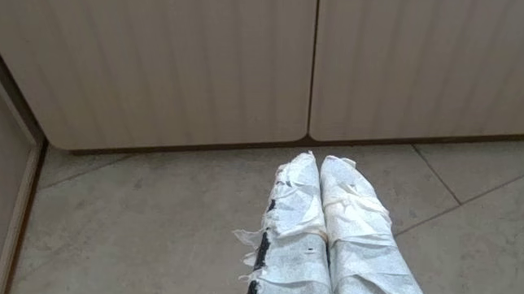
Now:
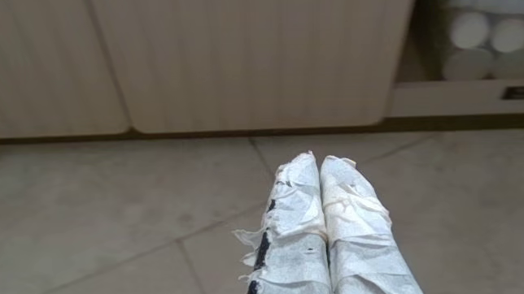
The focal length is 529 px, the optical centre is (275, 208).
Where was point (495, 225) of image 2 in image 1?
out of view
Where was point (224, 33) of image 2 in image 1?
[438, 42]
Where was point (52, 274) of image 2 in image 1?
[243, 284]
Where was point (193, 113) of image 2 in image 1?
[374, 121]
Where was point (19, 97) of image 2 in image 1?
[209, 104]
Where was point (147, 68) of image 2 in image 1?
[349, 76]
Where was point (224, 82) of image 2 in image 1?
[418, 90]
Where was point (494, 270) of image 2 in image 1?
out of view
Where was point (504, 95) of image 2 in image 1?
out of view
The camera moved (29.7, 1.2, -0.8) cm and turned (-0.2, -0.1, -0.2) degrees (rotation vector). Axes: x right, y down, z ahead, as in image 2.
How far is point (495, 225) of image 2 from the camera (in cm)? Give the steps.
In image 1: out of view, so can't triangulate
Estimated depth ≈ 85.9 cm
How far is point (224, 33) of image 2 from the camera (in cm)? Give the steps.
In image 1: (438, 42)
Lens distortion: small
With the camera's turn undone = (438, 42) rotated by (0.2, 0.1, 0.2) degrees = (440, 40)
Shift in x = 440 - 224 = 216 px
Pixels from centre = 440 - 275 = 165 px
Depth = (focal length × move right - pixels from centre × move ahead) / shift = (529 × 29.7 - 165 × (-0.8)) / 216 = (15711.3 - (-132)) / 216 = 15843.3 / 216 = 73.3 cm
